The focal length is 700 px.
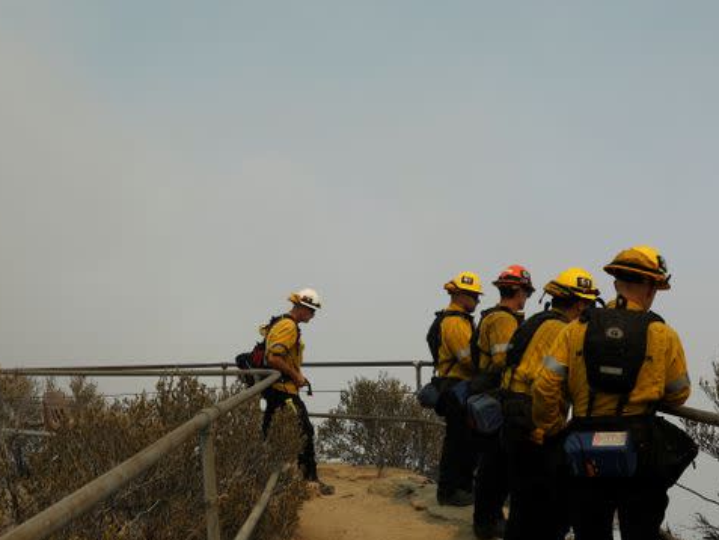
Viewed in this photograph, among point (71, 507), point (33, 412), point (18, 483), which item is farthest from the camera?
point (33, 412)

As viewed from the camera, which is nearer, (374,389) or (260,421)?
(260,421)

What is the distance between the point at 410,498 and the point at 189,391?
3.60 meters

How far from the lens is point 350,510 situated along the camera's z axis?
24.0 feet

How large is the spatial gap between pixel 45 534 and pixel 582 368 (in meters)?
3.11

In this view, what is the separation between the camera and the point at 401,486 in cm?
809

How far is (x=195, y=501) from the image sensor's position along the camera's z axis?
370 cm

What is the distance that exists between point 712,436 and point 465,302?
13.2 ft

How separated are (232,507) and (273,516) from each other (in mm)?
858

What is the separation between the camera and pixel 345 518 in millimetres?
6971

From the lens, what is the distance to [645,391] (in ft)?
12.0

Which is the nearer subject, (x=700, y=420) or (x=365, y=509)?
(x=700, y=420)

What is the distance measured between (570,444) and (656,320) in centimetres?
75

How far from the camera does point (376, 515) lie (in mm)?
7091

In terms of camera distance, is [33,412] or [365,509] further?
[33,412]

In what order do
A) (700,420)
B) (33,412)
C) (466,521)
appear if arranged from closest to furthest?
(700,420)
(466,521)
(33,412)

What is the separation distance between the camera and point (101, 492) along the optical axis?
1.52 m

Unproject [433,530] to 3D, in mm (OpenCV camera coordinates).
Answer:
(656, 2370, 6386)

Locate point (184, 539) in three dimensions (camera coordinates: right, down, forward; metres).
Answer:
(-0.89, 1.39, 3.45)

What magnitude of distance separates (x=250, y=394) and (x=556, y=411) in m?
1.77

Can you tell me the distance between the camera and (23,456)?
859cm

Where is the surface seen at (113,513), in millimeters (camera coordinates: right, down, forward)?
(-1276, 1275, 3462)

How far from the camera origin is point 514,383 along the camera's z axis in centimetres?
491
